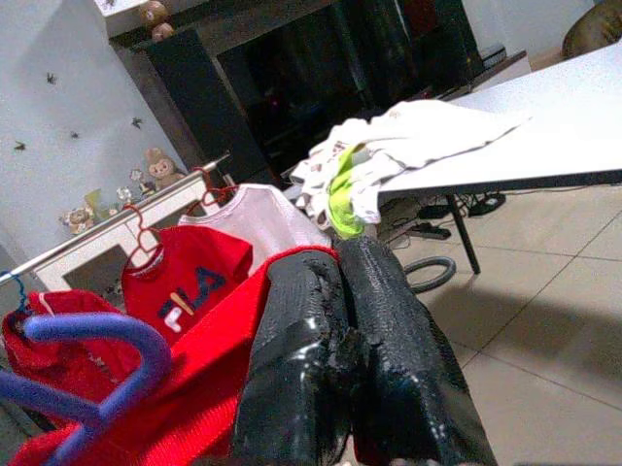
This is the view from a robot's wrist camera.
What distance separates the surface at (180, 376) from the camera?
9.6 cm

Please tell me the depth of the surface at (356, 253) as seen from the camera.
8.6 cm

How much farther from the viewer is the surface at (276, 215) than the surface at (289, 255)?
96.7 cm

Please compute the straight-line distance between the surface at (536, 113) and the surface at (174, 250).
85.0 cm

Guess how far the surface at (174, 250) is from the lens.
99.2 cm

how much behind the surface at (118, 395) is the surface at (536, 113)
57.3 cm

